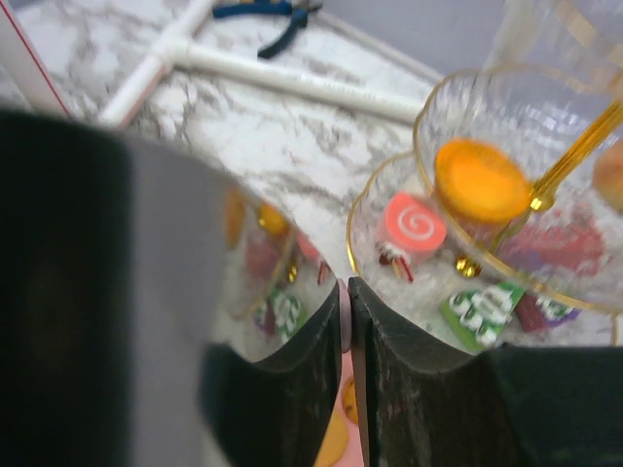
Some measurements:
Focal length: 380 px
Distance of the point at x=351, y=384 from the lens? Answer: Approximately 292 millimeters.
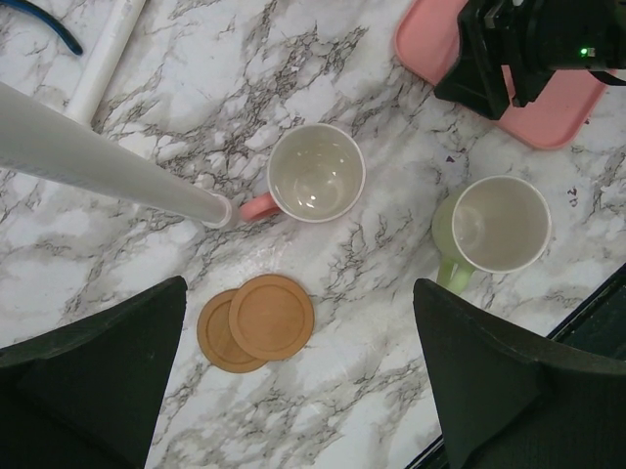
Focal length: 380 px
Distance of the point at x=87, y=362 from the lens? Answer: Approximately 85 millimeters.
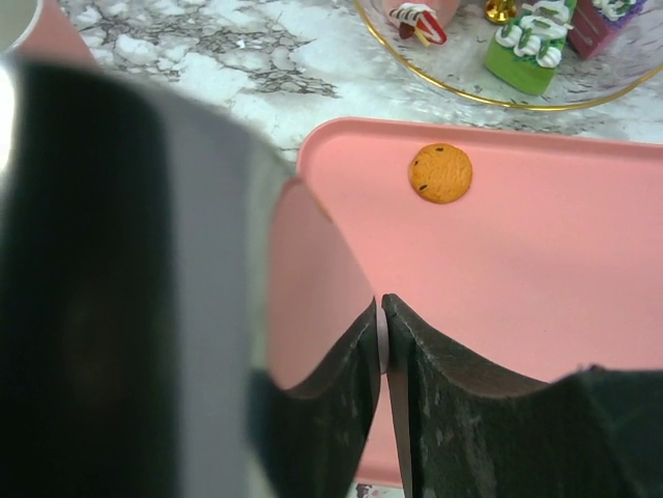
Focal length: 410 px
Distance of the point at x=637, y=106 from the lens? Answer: Approximately 292 millimeters.
